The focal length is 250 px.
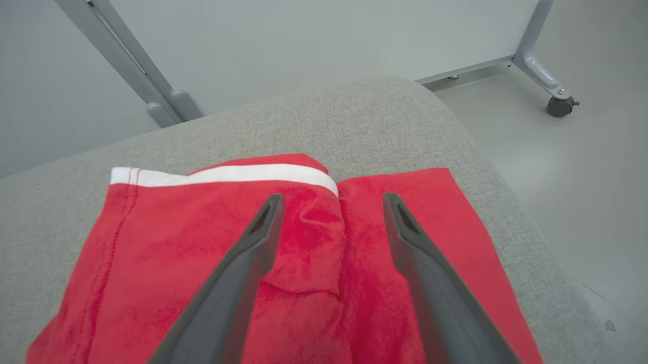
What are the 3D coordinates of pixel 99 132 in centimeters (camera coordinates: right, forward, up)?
(-54.0, 59.1, 11.5)

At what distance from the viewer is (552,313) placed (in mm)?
130

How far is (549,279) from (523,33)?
32.82 inches

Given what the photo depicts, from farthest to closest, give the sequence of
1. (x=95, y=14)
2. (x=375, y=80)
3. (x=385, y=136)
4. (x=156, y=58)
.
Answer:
1. (x=156, y=58)
2. (x=95, y=14)
3. (x=375, y=80)
4. (x=385, y=136)

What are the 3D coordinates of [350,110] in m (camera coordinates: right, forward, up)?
(0.025, 0.233, 0.064)

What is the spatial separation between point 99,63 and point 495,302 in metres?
0.697

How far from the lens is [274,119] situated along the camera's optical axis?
23.2cm

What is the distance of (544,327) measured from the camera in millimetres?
127

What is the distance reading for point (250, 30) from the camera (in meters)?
0.507

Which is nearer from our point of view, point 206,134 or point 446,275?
point 446,275

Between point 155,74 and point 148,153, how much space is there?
41.7cm

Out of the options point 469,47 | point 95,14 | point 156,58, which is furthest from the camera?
point 469,47

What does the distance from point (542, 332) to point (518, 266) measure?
0.036 metres

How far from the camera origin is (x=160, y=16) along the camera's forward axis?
0.448m

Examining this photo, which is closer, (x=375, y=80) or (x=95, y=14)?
(x=375, y=80)

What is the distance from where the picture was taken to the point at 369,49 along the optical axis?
0.611 meters

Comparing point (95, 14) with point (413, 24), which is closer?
point (95, 14)

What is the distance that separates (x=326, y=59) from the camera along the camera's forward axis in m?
0.605

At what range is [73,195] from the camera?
207mm

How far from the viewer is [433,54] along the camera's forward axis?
66.9cm

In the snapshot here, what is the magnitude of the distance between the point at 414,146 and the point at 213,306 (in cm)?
18.6

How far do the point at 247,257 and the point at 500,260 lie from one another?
0.152 metres

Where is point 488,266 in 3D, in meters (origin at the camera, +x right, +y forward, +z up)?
(0.097, 0.144, -0.051)
